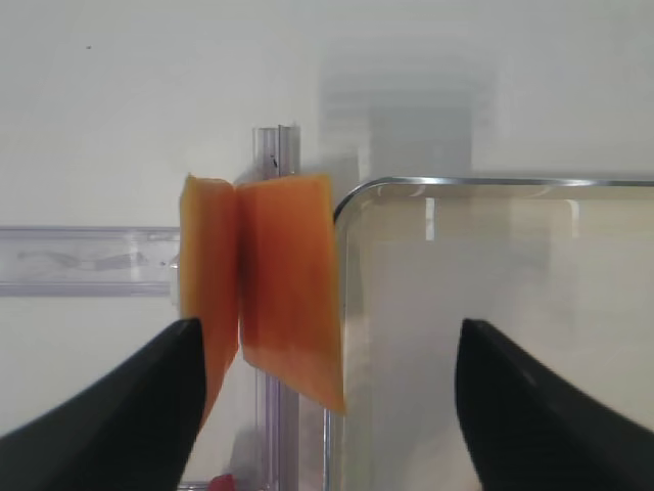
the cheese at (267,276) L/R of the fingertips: Left
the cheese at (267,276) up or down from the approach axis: Down
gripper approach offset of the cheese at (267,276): 3.0 inches
